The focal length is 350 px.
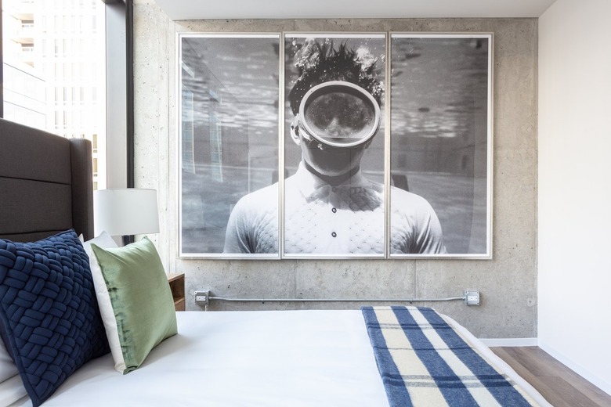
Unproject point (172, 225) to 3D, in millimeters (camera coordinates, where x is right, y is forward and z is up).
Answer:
(-1094, 2859, -178)

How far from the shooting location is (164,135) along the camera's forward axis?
9.36 ft

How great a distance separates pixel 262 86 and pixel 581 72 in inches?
89.4

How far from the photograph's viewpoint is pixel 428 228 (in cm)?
280

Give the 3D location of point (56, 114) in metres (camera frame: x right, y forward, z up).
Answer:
(-1.54, 2.15, 0.55)

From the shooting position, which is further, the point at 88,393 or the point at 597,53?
the point at 597,53

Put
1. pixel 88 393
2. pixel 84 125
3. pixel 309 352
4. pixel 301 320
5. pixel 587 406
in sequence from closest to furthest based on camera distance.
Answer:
pixel 88 393 < pixel 309 352 < pixel 301 320 < pixel 587 406 < pixel 84 125

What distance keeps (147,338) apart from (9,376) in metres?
0.38

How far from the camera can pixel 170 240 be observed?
9.38ft

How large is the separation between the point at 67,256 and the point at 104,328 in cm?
29

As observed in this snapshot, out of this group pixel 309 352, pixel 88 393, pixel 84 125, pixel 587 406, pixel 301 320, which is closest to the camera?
pixel 88 393

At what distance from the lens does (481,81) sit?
2.79 metres

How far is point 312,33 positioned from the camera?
9.11ft

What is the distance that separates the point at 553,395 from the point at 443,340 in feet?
4.47

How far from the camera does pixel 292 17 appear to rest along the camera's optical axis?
2.80m

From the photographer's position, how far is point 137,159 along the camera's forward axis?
285 cm

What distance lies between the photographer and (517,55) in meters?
2.83

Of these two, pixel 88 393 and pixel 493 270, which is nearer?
pixel 88 393

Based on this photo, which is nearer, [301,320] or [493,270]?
[301,320]

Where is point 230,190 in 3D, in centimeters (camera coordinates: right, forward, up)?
(-60, 280, 10)

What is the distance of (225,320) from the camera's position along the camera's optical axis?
1.71 m

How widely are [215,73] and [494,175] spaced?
241 cm

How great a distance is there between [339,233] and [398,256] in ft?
1.67
